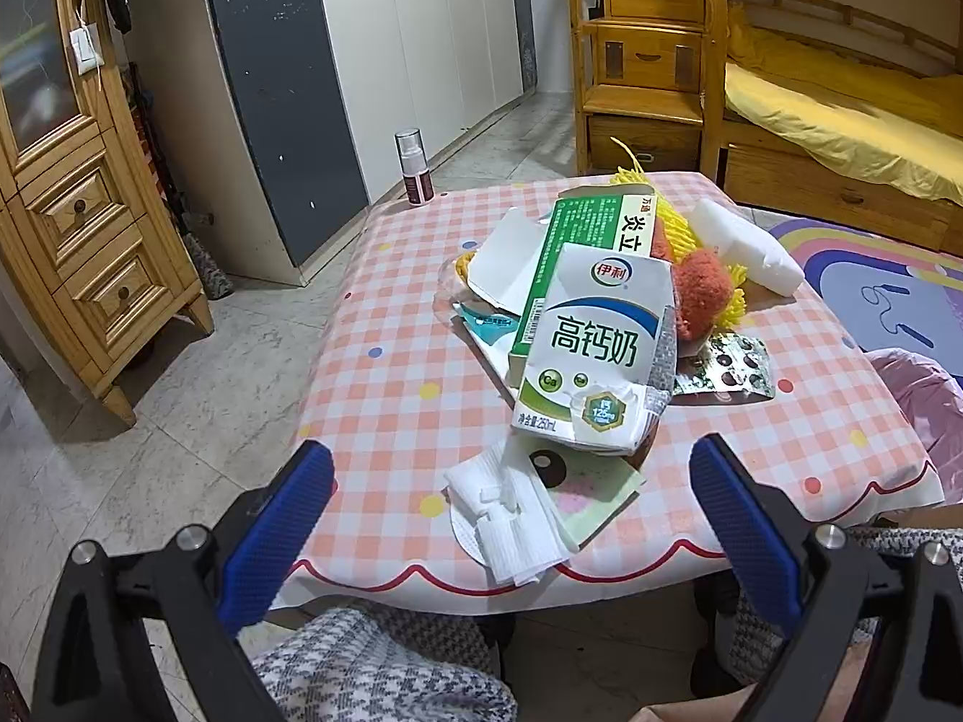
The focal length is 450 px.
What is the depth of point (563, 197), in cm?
33.7
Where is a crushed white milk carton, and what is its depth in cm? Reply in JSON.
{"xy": [586, 394], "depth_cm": 22.4}
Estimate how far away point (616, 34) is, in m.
1.38
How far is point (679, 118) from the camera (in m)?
1.26
